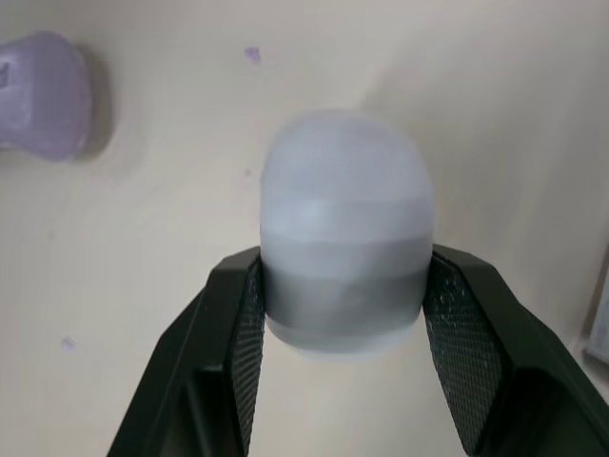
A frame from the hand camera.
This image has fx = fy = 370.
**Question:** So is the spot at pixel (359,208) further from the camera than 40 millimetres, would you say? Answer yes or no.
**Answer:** Yes

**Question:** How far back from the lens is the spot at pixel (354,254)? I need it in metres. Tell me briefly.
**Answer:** Looking through the camera, the spot at pixel (354,254) is about 0.076 metres away.

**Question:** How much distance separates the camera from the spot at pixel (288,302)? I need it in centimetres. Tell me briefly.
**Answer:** The camera sees the spot at pixel (288,302) at a depth of 8.2 centimetres.

